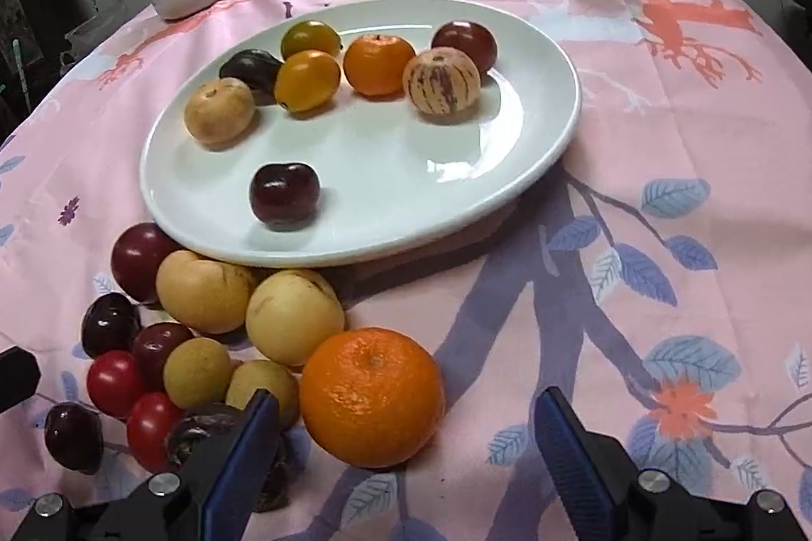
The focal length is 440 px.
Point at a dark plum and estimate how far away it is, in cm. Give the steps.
Pixel: (283, 194)
Edge pixels: (283, 163), (286, 227)
Span in pixels = sqrt((286 - 283)**2 + (227 - 163)**2) = 64 px
Actual span ~ 3.0 cm
Depth = focal length * actual span / span in pixels = 440 * 3.0 / 64 = 20.6 cm
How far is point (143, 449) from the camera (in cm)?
13.3
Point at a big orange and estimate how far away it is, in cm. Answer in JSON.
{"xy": [372, 396], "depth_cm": 12.5}
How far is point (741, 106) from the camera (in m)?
0.216
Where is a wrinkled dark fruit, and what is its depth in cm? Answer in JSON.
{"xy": [190, 424], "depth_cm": 12.1}
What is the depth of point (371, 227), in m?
0.197
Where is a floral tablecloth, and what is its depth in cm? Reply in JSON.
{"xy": [736, 246], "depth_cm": 16.8}
